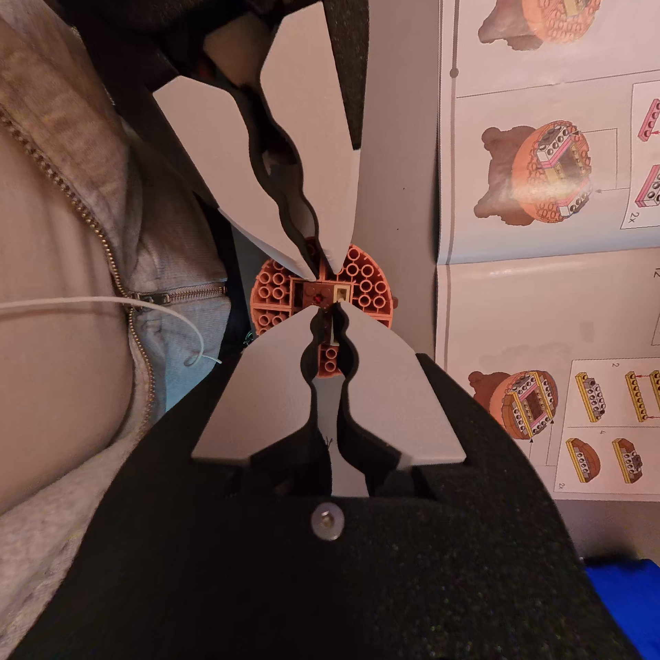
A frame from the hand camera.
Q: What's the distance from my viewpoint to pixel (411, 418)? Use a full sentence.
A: The z-distance from the camera to pixel (411, 418) is 0.072 metres.
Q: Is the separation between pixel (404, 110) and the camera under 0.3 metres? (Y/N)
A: Y
